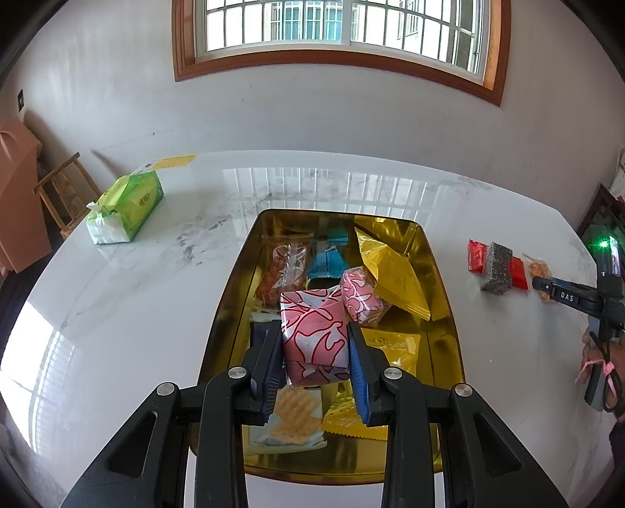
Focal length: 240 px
The distance from the camera to the point at (431,123) is 33.6 in.
The gold tin tray at (231,296) appears at a camera distance of 7.1 in.
Ranking the pink-and-white wrapped package at (316,347) and the green tissue pack at (125,206) by depth, the farther comes out as the green tissue pack.
The range from the camera to the point at (160,278) is 9.6 in.
